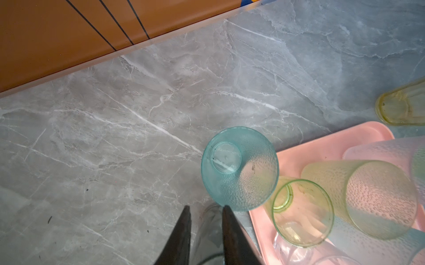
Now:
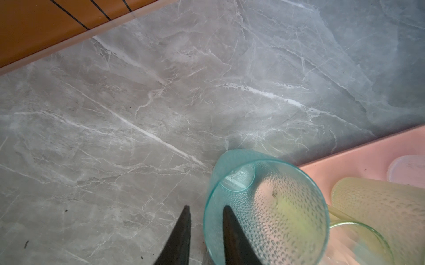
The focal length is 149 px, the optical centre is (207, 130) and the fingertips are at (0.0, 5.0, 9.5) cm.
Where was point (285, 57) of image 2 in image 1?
[262, 73]
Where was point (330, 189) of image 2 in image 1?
[300, 172]
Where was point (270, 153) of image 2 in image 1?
[253, 144]
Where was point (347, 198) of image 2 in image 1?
[312, 176]
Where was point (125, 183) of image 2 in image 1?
[138, 167]
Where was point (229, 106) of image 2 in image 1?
[221, 107]
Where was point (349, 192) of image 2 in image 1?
[314, 173]
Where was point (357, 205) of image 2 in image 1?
[318, 179]
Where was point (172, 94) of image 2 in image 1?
[179, 98]
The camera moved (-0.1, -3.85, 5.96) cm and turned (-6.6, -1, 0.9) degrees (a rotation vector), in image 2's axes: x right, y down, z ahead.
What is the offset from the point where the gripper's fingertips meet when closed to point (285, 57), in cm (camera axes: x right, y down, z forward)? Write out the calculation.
Match in image 1: (262, 73)
Lens distortion: small
Without the rotation = (262, 73) rotated by (6.6, 1, -0.9) degrees = (267, 51)
Parallax in x = 267 - 285 = -18 px
Pixels from centre = 267 - 207 = 60 px
Depth = (focal length * move right - pixels from centre * move ahead) / parallax = (149 * (-0.1) - 60 * 5.96) / (-18) = (-14.9 - 357.6) / (-18) = -372.5 / (-18) = 20.7 cm
Right of the camera: about 10.8 cm
Down from the camera: about -9.5 cm
Offset = (right, down, depth) - fingertips = (10.8, -9.5, 20.7) - (0.0, 5.0, 9.5) = (10.8, -14.5, 11.2) cm
Between the fingers? no
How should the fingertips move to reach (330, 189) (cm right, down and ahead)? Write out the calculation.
Match in image 1: (300, 172)
Lens distortion: small
Without the rotation = (300, 172) rotated by (6.6, 1, -0.9) degrees = (302, 153)
Parallax in y = 153 - 189 = -36 px
Pixels from centre = 153 - 130 = 23 px
Depth = (focal length * move down - pixels from centre * move ahead) / parallax = (149 * (-3.85) - 23 * 5.96) / (-36) = (-573.65 - 137.08) / (-36) = -710.73 / (-36) = 19.7 cm
Right of the camera: about 16.2 cm
Down from the camera: about 7.5 cm
Offset = (right, down, depth) - fingertips = (16.2, 7.5, 19.7) - (0.0, 5.0, 9.5) = (16.2, 2.5, 10.2) cm
Between the fingers? no
